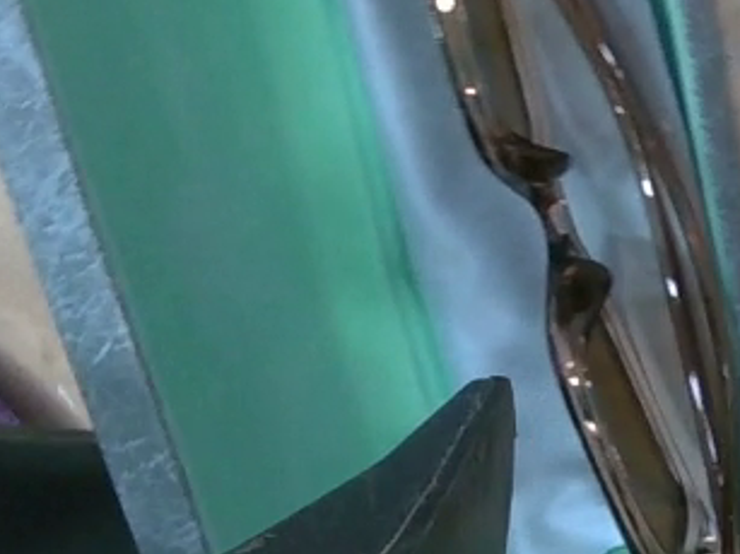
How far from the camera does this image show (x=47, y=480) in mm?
200

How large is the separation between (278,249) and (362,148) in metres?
0.025

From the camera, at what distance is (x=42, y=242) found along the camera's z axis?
163mm

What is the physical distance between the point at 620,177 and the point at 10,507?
0.121m

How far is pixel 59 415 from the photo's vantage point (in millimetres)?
325

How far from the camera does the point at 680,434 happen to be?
0.170 metres

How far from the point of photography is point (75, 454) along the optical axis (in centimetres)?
20.0

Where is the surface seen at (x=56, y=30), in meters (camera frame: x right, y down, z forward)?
(-0.041, -0.034, 0.156)

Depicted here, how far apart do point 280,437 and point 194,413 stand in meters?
0.019

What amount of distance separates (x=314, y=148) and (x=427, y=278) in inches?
1.18

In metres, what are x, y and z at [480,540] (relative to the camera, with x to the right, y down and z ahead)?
(0.012, 0.029, 0.117)

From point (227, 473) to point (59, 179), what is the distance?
50mm

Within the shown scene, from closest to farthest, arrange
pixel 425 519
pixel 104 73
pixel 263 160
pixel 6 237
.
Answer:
pixel 425 519 → pixel 104 73 → pixel 263 160 → pixel 6 237

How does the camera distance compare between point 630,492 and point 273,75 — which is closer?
point 630,492

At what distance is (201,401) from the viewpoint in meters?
0.169

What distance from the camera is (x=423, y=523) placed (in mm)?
93

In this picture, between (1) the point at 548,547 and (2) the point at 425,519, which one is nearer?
(2) the point at 425,519

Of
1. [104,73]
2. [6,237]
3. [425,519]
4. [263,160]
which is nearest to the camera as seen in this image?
[425,519]

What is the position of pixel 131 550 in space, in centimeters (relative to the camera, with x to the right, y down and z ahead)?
(-4.2, 5.0, 20.5)

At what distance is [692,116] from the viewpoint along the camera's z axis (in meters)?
0.168

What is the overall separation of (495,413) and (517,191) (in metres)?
0.049

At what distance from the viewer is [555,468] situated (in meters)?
0.188

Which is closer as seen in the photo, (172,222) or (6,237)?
(172,222)
